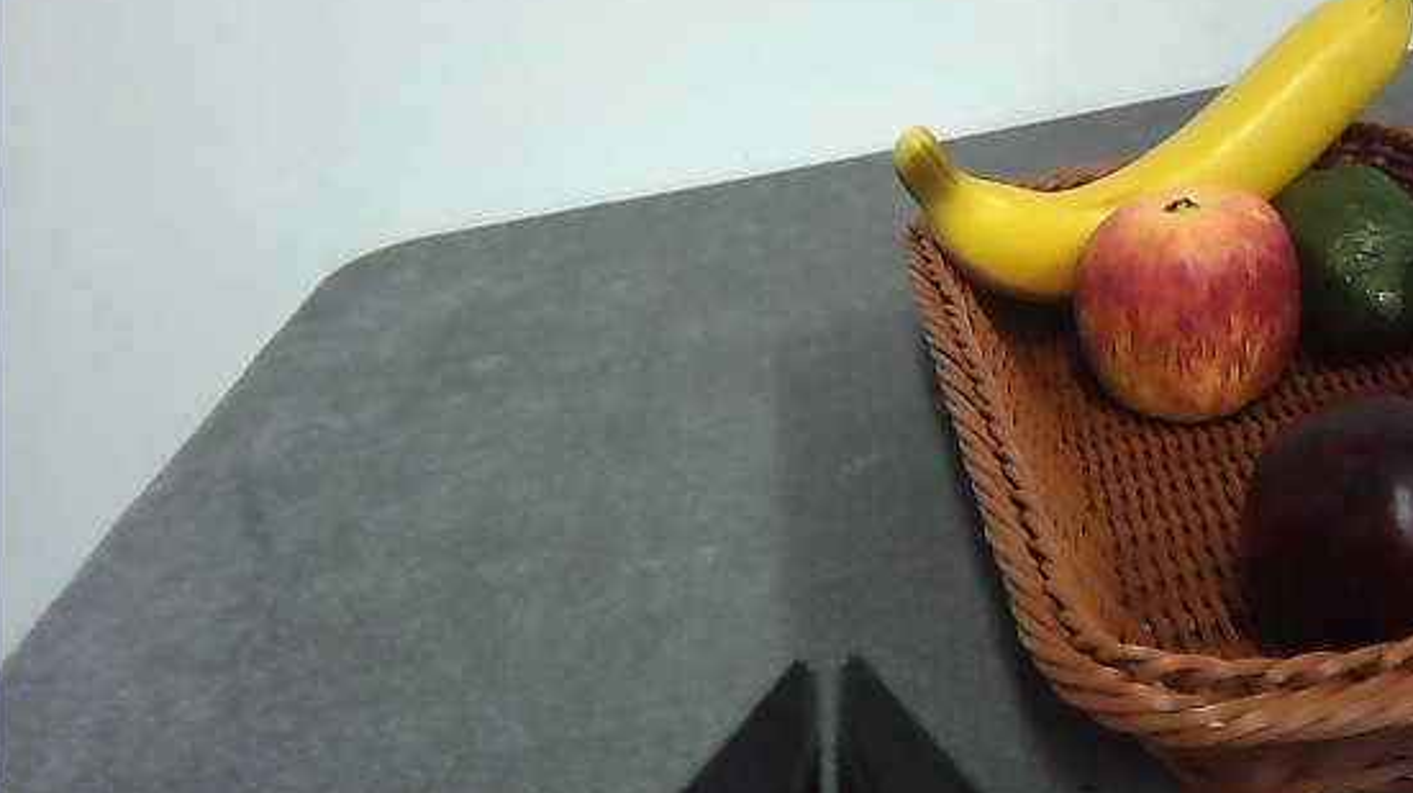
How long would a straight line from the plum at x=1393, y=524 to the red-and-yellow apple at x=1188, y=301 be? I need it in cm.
11.6 centimetres
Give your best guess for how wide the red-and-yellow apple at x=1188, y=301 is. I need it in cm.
6.8 centimetres
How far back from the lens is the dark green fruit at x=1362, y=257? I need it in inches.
14.5 inches
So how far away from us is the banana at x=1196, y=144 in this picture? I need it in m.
0.414 metres
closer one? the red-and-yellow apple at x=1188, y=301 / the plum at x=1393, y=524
the plum
